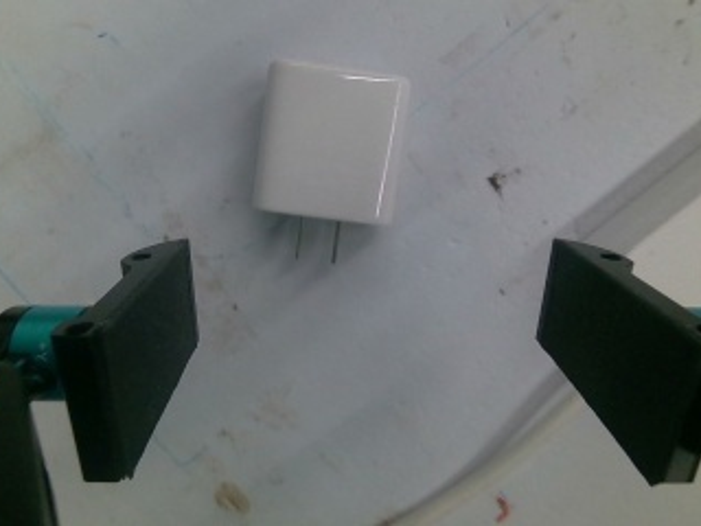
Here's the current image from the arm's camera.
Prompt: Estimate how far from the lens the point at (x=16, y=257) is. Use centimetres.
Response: Roughly 17.2 cm from the viewpoint.

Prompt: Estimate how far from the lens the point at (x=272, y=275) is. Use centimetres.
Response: Roughly 18.2 cm from the viewpoint.

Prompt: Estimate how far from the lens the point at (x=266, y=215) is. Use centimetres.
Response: Roughly 17.9 cm from the viewpoint.

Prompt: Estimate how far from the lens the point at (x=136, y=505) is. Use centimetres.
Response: Roughly 18.8 cm from the viewpoint.

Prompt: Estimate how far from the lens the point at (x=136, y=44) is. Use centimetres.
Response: Roughly 16.8 cm from the viewpoint.

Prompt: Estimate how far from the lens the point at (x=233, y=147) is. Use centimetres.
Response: Roughly 17.5 cm from the viewpoint.

